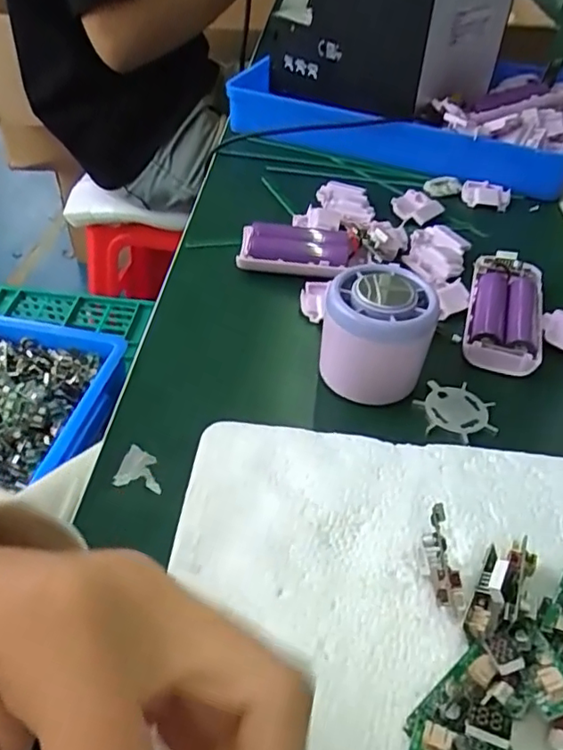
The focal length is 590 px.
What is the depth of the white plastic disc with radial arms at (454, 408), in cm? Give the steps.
Edge pixels: (412, 403), (494, 403)
Actual size ≈ 4.3 cm
Size in pixels = 494 - 412 = 82 px
Depth = focal length × actual size / size in pixels = 590 × 4.3 / 82 = 30.9 cm
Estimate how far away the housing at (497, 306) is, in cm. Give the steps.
Edge pixels: (503, 252), (501, 374)
Actual size ≈ 7.5 cm
Size in pixels = √((503 - 501)² + (374 - 252)²) = 122 px
Depth = focal length × actual size / size in pixels = 590 × 7.5 / 122 = 36.3 cm
